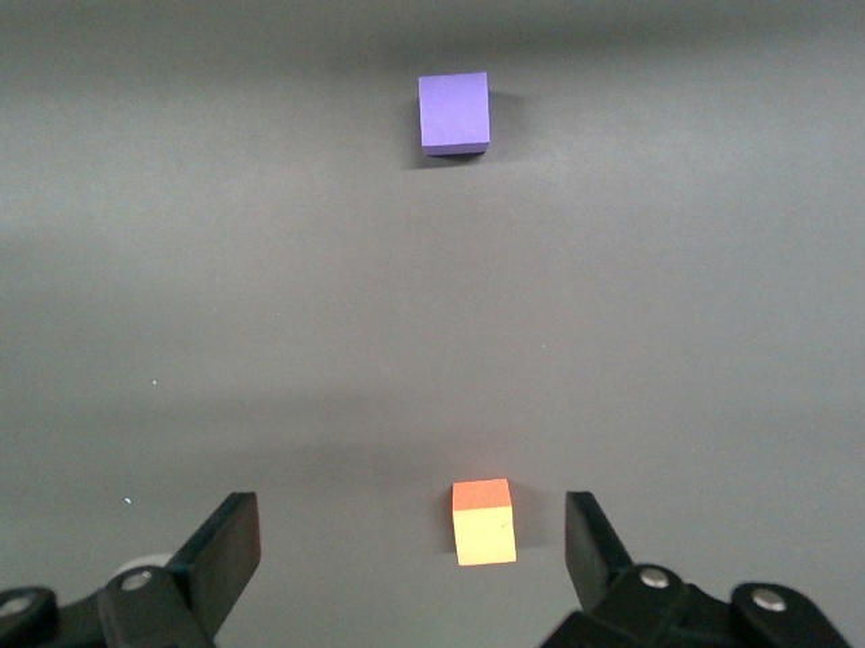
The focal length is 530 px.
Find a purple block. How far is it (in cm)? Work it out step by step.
Position in the image: (454, 100)
Opposite edges: (421, 115), (489, 112)
Size in the image = sqrt((489 - 421)**2 + (115 - 112)**2) = 68 px
Physical size ~ 6.0 cm
Distance from the camera = focal length * physical size / size in the image = 530 * 6.0 / 68 = 46.8 cm
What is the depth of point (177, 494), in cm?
60.3
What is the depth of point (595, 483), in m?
0.580
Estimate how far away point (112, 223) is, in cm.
55.1
